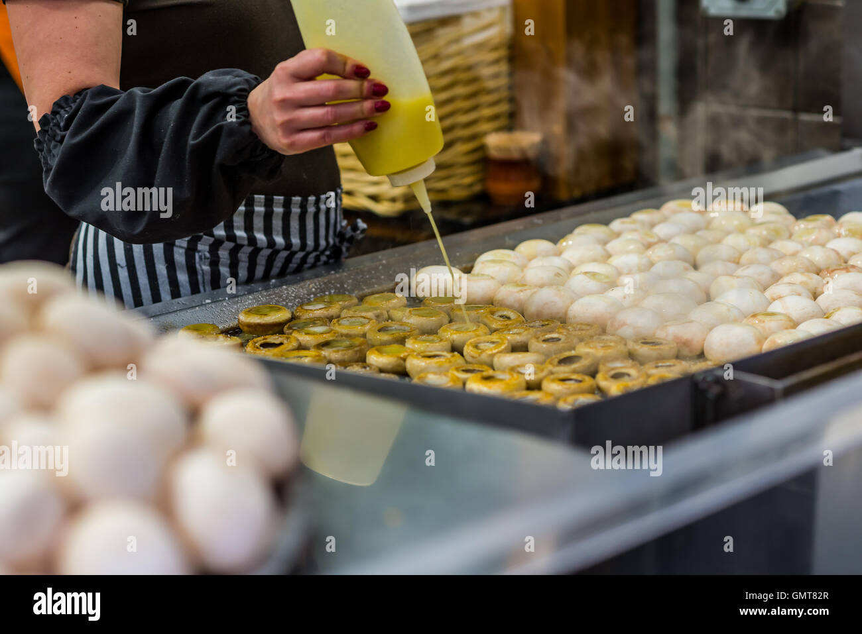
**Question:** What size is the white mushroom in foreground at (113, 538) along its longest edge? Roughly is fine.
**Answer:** 0.05 meters

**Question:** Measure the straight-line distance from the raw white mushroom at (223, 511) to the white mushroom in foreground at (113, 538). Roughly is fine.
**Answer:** 0.05 meters

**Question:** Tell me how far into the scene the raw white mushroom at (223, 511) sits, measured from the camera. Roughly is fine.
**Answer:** 0.61 meters

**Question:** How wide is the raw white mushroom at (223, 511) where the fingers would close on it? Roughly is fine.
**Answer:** 0.04 meters

